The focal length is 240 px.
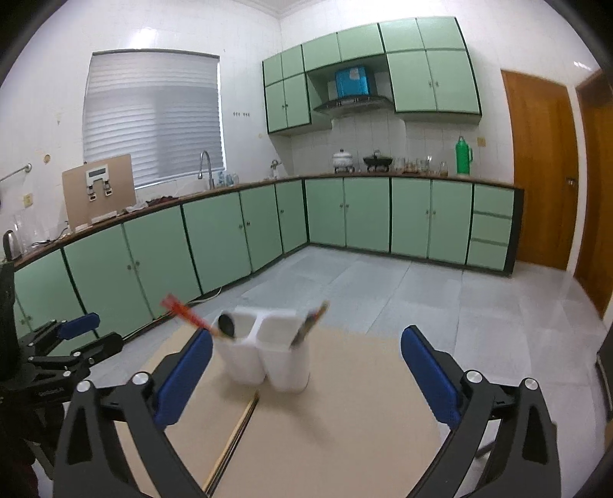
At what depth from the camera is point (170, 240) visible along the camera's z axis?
1.37 meters

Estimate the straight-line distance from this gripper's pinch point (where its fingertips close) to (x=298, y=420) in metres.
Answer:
0.27

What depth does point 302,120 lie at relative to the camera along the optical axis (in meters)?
2.24

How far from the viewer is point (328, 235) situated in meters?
2.49

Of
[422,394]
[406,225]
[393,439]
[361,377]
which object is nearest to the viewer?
[393,439]

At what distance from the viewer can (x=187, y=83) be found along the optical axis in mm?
1578

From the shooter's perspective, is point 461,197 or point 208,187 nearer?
point 461,197

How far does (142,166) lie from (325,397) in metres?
2.10

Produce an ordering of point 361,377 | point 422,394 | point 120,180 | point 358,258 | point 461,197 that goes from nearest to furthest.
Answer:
point 422,394, point 361,377, point 120,180, point 461,197, point 358,258

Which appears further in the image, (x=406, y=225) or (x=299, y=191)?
(x=299, y=191)

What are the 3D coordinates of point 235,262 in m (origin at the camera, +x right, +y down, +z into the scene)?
(-0.573, 0.019, 1.834)

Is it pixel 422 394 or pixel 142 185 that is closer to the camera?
pixel 422 394

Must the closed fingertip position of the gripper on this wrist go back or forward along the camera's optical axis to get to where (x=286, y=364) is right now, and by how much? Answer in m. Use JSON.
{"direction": "forward", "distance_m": 0.184}

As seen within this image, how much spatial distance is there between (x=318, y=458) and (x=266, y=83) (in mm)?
3235

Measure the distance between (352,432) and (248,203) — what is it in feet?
5.96

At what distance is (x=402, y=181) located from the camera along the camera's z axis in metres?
1.82

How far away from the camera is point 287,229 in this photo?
2.32 meters

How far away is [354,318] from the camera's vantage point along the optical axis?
136.2 centimetres

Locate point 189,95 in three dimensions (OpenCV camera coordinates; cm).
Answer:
(-112.9, -159.2, 165.3)

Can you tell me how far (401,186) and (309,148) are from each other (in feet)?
4.91

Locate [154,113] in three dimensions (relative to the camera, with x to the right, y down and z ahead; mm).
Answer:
(-1335, -1297, 1444)

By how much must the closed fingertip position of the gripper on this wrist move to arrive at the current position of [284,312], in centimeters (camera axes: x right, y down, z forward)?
(-3.7, 4.7, 24.2)

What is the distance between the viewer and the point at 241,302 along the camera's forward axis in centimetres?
162.1

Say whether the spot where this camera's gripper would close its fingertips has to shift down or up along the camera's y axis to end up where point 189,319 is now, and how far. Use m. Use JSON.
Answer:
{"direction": "down", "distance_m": 0.044}

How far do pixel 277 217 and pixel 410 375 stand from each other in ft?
6.52

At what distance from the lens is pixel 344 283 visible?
1778 mm

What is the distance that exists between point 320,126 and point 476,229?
6.498 feet
